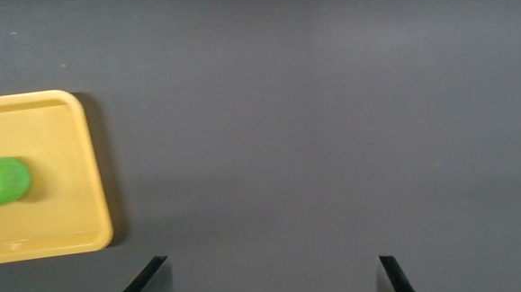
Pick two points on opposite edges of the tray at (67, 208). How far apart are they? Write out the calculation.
Actual size ≈ 26.9 cm
Opposite edges: (38, 91), (58, 255)
Size in pixels = √((58 − 38)² + (255 − 91)²) = 165 px
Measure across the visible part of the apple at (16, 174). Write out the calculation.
Actual size ≈ 6.6 cm
Opposite edges: (16, 159), (16, 200)
Size in pixels = 200 − 159 = 41 px
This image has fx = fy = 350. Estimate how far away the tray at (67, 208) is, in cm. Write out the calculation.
Depth = focal length × actual size ÷ size in pixels = 350 × 26.9 ÷ 165 = 57.1 cm
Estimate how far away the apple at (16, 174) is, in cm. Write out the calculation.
Depth = focal length × actual size ÷ size in pixels = 350 × 6.6 ÷ 41 = 56.3 cm
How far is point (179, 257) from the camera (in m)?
0.61
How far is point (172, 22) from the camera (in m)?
0.53
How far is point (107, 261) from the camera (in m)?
0.61
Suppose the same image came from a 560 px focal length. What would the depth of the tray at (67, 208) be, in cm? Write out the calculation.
Depth = focal length × actual size ÷ size in pixels = 560 × 26.9 ÷ 165 = 91.3 cm
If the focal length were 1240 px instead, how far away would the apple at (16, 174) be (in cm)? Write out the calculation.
Depth = focal length × actual size ÷ size in pixels = 1240 × 6.6 ÷ 41 = 199.6 cm
